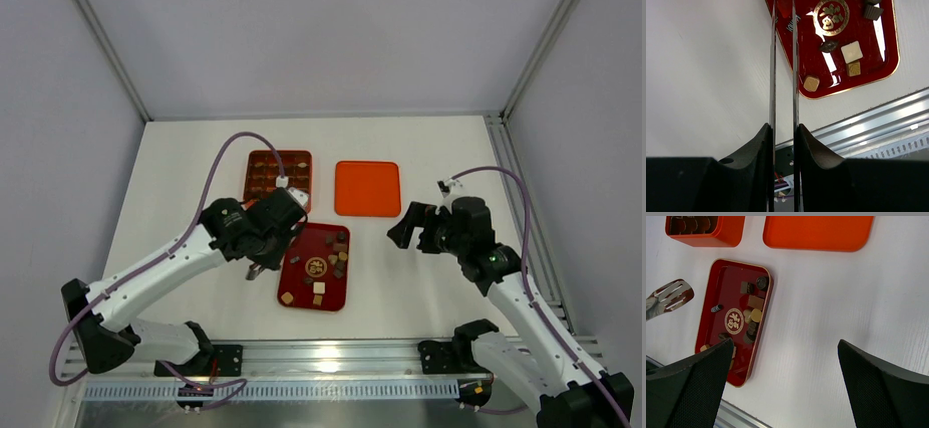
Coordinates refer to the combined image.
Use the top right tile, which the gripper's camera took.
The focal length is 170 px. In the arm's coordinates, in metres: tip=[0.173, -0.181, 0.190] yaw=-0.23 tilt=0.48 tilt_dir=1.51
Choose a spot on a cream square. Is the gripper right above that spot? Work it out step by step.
Cream square: pixel (852, 51)
Spot straight below the gripper: (793, 78)
Error right in the image ≈ 0.091 m
Error up in the image ≈ 0.050 m
Image right, in the arm's axes = (cos(yaw), sin(yaw)) = (cos(-0.23), sin(-0.23)) = (0.974, -0.228)
Image up, in the arm's axes = (-sin(yaw), cos(yaw)) = (0.228, 0.974)
Move = error right × image right + error up × image up = 0.091 × (0.974, -0.228) + 0.050 × (0.228, 0.974) = (0.100, 0.028) m
New position = tip + move = (0.173, -0.181) + (0.100, 0.028) = (0.273, -0.153) m
Distance to move = √(0.100² + 0.028²) = 0.104 m
Lined up (within 0.02 m)? 0.104 ≥ 0.02, so no
